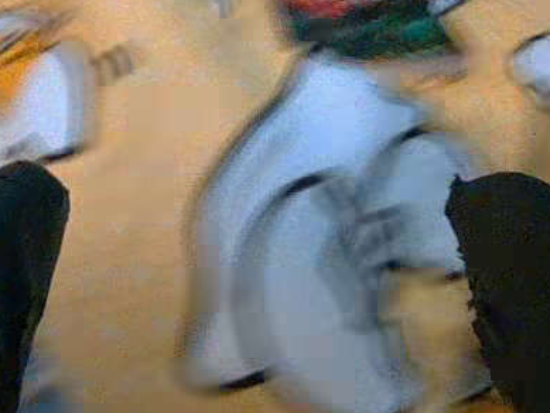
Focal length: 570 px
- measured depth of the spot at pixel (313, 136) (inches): 13
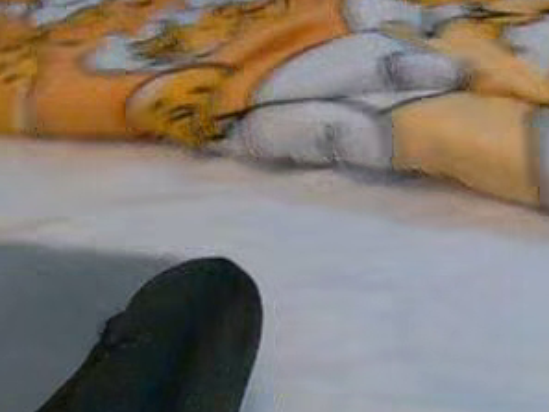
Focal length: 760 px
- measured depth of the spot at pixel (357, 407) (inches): 14
